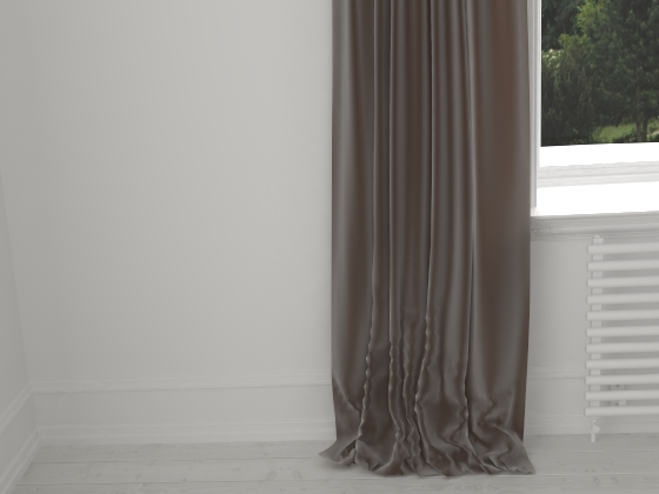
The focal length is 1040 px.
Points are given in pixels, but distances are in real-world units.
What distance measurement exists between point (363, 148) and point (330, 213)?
253mm

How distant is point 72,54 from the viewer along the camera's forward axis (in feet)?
9.55

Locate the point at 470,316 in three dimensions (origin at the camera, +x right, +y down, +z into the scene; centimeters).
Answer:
(39, 20, 296)

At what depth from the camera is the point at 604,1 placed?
321 cm

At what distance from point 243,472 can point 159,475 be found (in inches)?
9.5

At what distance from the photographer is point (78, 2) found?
2.88 meters

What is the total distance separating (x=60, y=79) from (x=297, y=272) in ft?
2.87

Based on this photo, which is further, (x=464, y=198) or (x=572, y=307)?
(x=572, y=307)

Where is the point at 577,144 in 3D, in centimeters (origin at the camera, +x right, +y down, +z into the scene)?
(76, -32, 331)

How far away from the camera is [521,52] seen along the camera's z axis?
277 centimetres

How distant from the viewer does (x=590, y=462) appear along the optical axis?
9.68 feet

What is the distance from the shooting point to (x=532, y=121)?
9.72ft

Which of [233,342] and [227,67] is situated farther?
[233,342]

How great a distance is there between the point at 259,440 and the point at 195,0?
1.31m

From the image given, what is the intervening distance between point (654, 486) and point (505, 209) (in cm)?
82

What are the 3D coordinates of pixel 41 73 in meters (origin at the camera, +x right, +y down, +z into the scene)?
(-0.82, -0.49, 2.92)

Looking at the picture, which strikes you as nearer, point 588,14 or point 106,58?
point 106,58

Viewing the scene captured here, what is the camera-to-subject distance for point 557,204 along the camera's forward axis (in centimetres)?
305

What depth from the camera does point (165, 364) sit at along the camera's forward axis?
3.13 meters

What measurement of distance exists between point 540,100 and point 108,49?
1314 millimetres

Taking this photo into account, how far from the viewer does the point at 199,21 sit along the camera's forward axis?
2.88 meters
